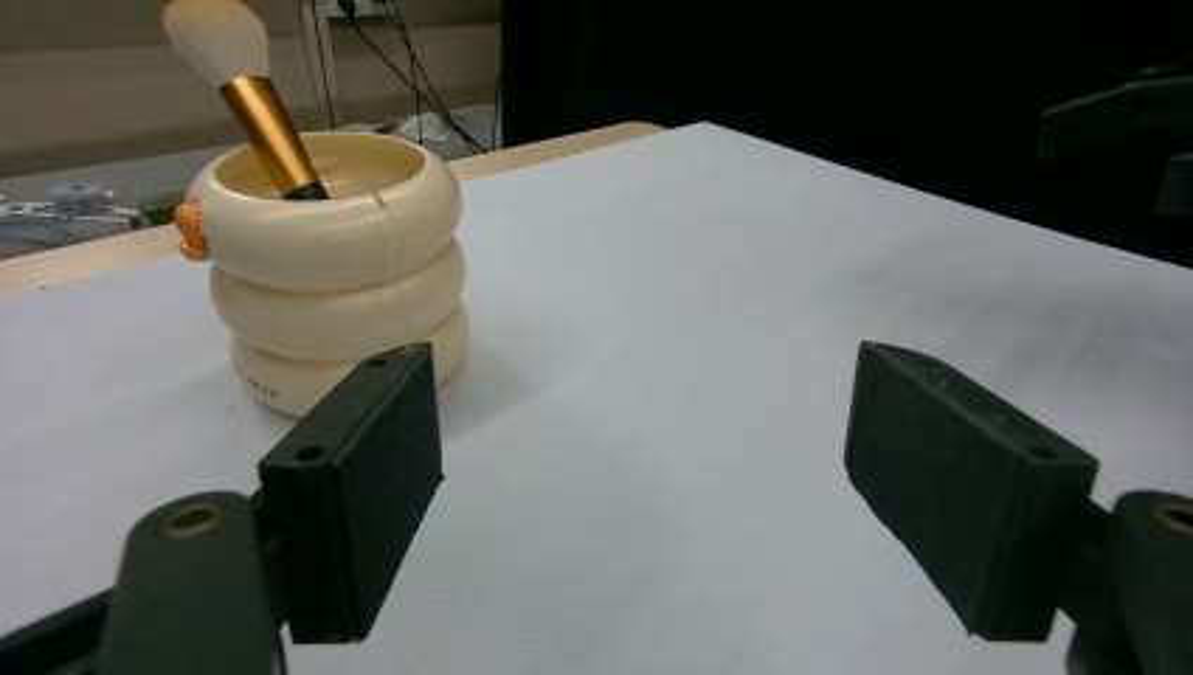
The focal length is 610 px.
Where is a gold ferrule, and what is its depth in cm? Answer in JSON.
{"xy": [251, 94], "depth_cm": 23.8}
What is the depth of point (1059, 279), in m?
0.431
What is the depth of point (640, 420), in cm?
27.8
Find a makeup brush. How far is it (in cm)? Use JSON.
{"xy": [212, 52], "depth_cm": 23.2}
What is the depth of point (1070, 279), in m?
0.432
